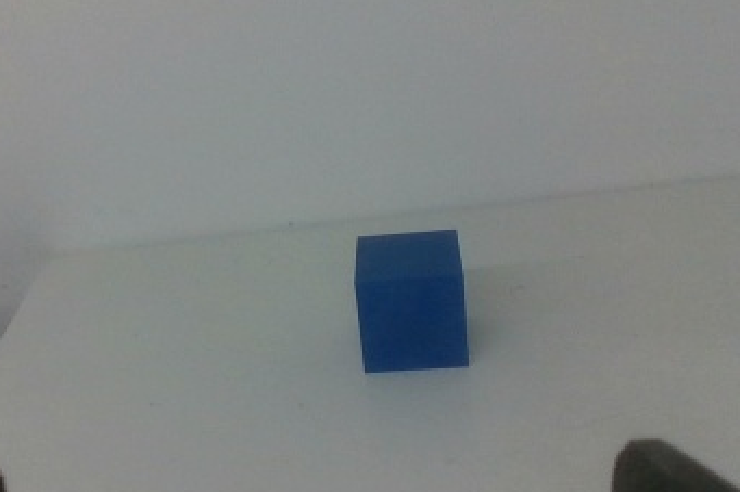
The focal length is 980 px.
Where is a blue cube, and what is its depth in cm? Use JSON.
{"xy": [413, 300], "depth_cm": 45.4}
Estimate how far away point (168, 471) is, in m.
0.435
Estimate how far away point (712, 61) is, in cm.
60.0
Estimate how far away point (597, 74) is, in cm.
60.7
